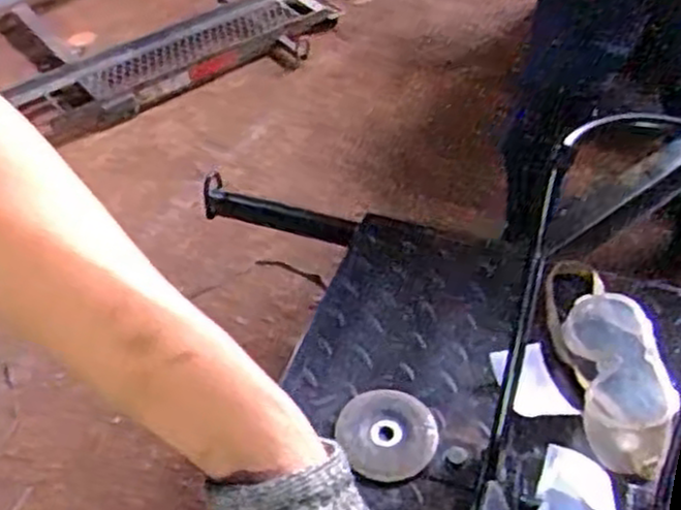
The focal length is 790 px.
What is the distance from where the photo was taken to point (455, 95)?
1.902 meters

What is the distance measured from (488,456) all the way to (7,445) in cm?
99.2

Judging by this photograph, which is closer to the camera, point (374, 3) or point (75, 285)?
point (75, 285)

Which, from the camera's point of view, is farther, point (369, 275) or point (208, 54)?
point (208, 54)

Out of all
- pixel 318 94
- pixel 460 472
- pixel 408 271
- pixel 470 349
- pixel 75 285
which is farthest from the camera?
pixel 318 94

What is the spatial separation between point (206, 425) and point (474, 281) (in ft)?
1.852

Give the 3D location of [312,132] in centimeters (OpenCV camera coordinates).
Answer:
(-7.0, -30.6, 198.1)

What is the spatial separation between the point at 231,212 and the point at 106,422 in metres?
0.610

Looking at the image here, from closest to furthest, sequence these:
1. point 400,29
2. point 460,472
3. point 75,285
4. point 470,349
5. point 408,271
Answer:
point 75,285
point 460,472
point 470,349
point 408,271
point 400,29

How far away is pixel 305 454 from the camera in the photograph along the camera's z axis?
32.7cm

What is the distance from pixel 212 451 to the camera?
0.335 meters

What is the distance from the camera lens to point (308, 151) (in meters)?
1.951

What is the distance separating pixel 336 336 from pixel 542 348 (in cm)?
21.8

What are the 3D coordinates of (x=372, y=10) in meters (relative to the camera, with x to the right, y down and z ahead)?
(0.097, -0.737, 2.397)

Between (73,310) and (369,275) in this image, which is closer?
(73,310)

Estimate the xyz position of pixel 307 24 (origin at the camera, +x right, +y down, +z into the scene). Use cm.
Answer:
(-9.4, -66.1, 226.9)

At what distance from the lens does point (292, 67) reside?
2173 millimetres

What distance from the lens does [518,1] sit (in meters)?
2.211

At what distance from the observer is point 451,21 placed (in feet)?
7.337

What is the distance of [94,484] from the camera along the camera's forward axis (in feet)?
4.399

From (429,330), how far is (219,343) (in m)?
0.521

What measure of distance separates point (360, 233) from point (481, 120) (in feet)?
3.182

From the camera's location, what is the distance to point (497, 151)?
176.5 centimetres
